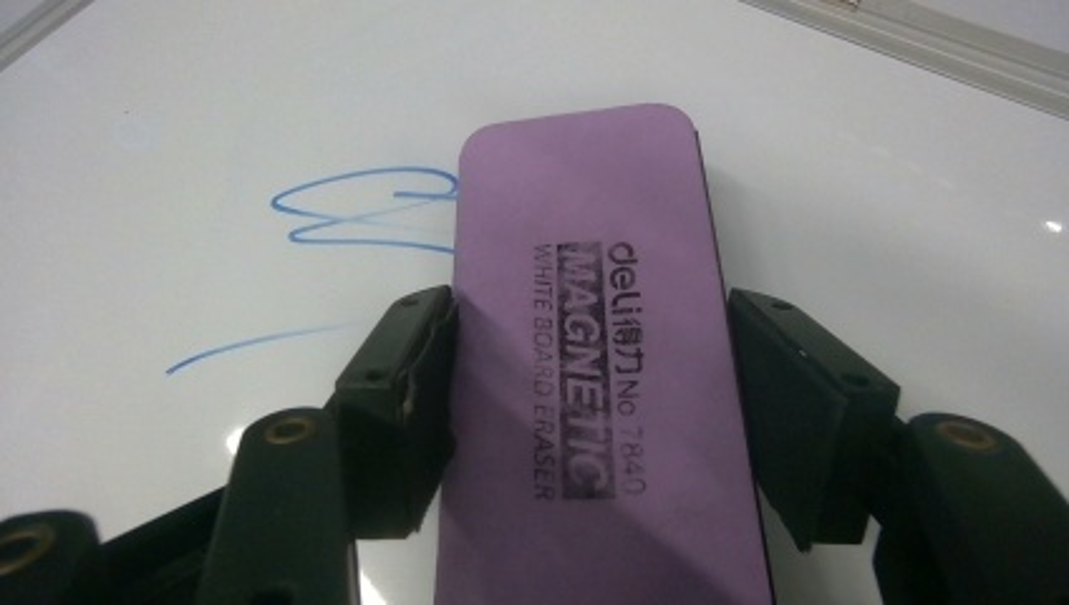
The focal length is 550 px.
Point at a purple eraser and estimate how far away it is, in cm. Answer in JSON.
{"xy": [598, 497], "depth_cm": 7.7}
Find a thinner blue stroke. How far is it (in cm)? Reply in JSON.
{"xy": [301, 235], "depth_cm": 15.4}
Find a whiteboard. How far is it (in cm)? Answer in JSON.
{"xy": [190, 107], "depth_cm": 18.4}
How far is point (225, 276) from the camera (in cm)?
15.3
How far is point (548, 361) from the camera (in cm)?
8.4
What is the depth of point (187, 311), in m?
0.151
